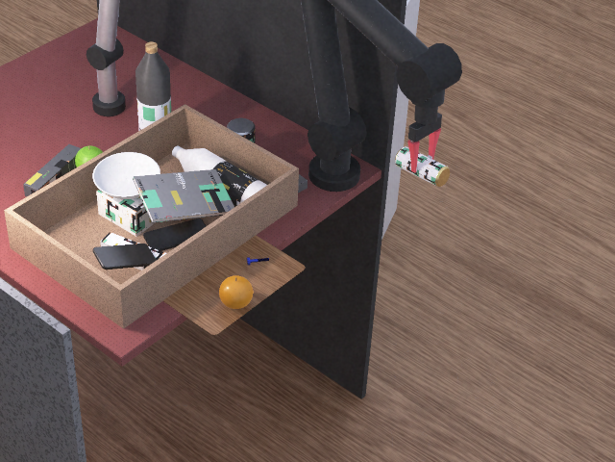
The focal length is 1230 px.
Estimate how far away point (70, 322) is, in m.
2.803
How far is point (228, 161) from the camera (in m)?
3.223
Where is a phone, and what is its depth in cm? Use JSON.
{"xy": [124, 256], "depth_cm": 284.6}
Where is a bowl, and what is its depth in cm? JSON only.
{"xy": [122, 173], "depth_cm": 306.8}
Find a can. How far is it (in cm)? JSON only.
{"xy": [423, 167], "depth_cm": 293.2}
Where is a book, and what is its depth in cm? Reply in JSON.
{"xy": [183, 195], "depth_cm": 296.7}
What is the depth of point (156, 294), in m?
2.823
